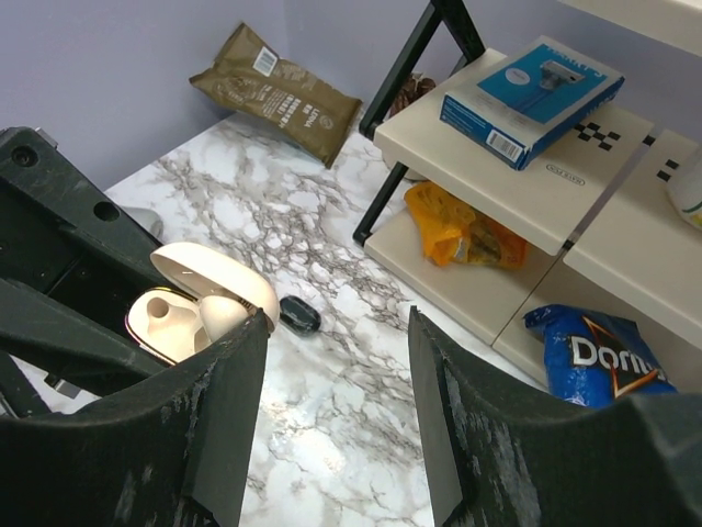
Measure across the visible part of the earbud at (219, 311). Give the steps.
Actual size ≈ 1.3 cm
Edges: (203, 323), (235, 301)
Size in pixels = √((235 − 203)² + (323 − 301)²) = 39 px
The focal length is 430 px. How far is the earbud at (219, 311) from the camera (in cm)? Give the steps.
Distance = focal length × actual size / size in pixels = 430 × 1.3 / 39 = 14.3 cm
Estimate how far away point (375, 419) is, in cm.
52.7
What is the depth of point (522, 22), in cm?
57.2
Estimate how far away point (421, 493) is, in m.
0.48
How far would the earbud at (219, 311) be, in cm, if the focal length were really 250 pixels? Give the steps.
Distance = focal length × actual size / size in pixels = 250 × 1.3 / 39 = 8.3 cm
